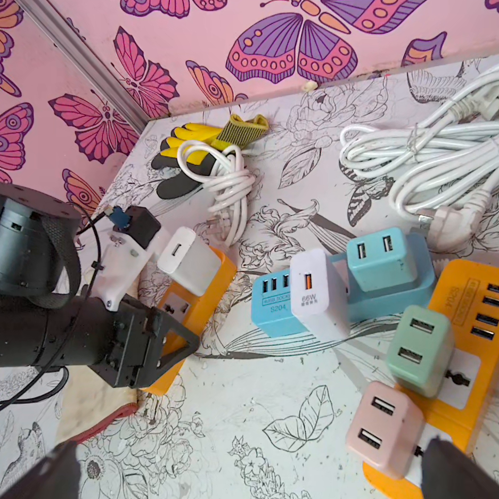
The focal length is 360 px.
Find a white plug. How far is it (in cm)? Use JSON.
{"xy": [187, 260], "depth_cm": 35.3}
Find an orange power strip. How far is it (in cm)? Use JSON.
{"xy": [478, 291], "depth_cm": 24.6}
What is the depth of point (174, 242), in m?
0.356
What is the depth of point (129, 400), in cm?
38.9
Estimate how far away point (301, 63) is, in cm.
52.0
